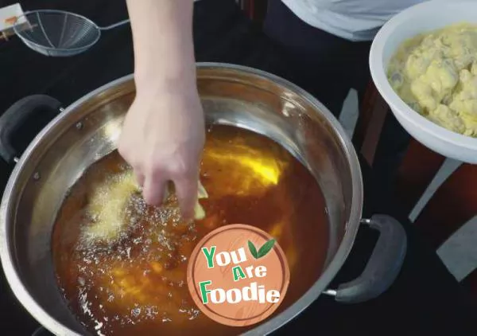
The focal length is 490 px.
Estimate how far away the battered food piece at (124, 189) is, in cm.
54.7
